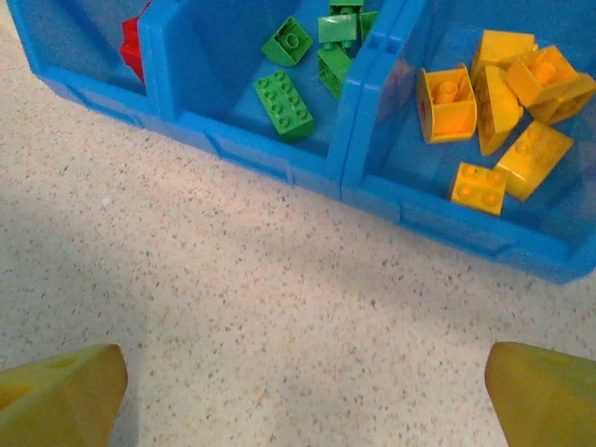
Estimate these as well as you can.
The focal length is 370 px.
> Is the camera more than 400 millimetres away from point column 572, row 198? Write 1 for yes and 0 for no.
0
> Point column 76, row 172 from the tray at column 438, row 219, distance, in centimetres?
Somewhere around 32.9 centimetres.
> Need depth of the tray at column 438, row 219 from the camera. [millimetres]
It's roughly 229 millimetres from the lens.
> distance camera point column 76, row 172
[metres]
Looks like 0.350 metres.
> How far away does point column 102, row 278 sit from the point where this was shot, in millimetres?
It's roughly 305 millimetres from the lens.
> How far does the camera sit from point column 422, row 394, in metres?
That's 0.241 metres.
